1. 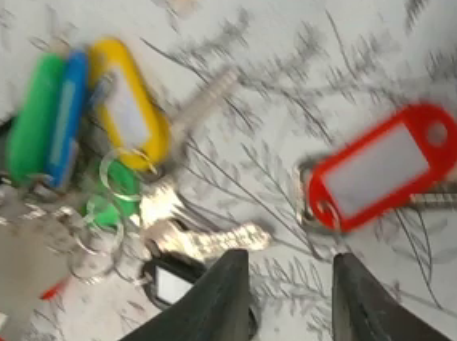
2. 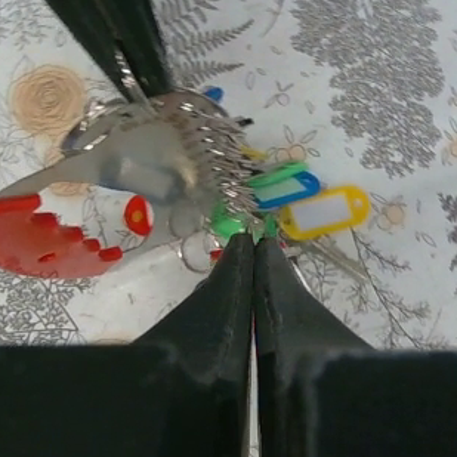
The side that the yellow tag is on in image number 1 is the left.
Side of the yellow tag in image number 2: right.
